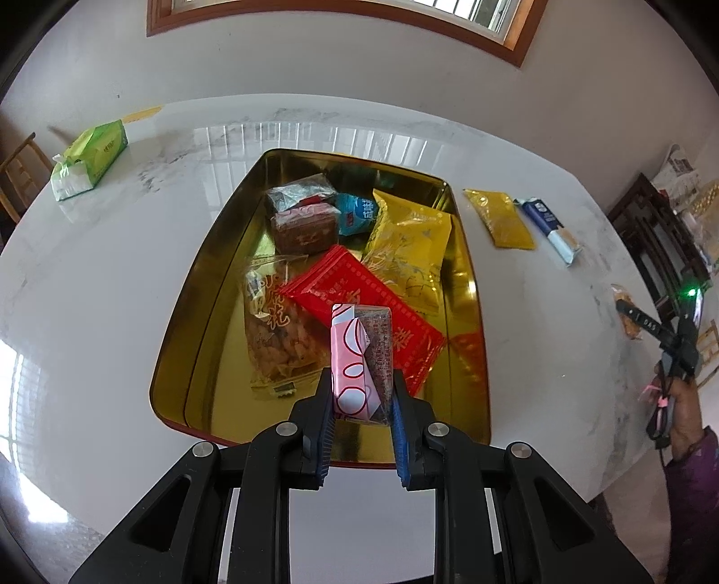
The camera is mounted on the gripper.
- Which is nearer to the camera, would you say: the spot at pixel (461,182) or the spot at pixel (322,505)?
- The spot at pixel (322,505).
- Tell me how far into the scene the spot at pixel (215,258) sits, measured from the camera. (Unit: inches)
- Approximately 6.5 inches.
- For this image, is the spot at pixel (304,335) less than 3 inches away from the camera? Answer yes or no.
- No.
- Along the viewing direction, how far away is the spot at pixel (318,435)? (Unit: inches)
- Approximately 3.0 inches.
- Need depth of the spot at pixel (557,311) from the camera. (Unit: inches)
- Approximately 9.8 inches.
